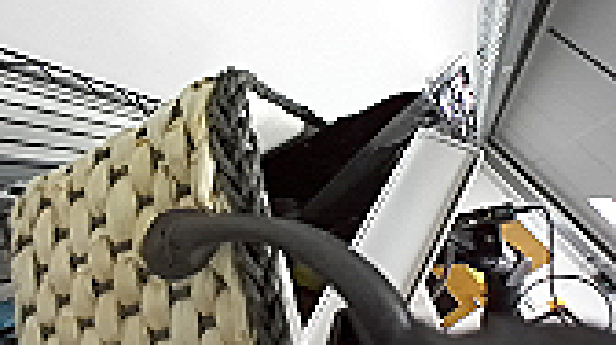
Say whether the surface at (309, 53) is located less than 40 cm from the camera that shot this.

Nope.

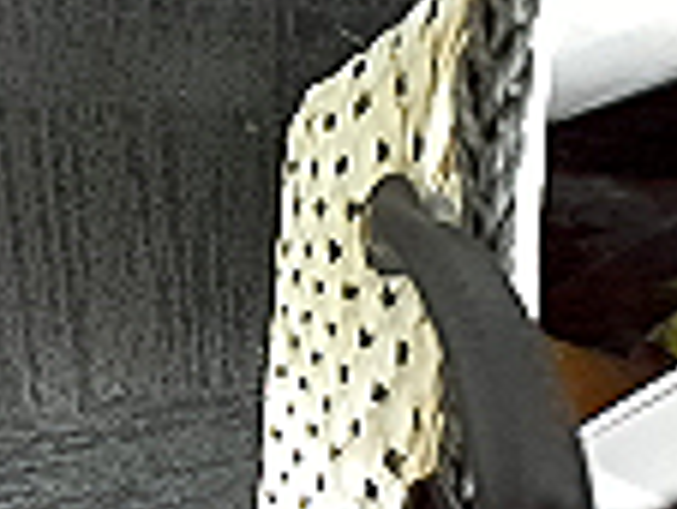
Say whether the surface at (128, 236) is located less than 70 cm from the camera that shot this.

Yep.

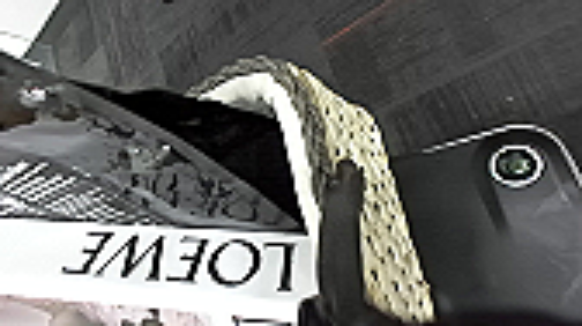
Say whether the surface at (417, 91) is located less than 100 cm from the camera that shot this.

Yep.

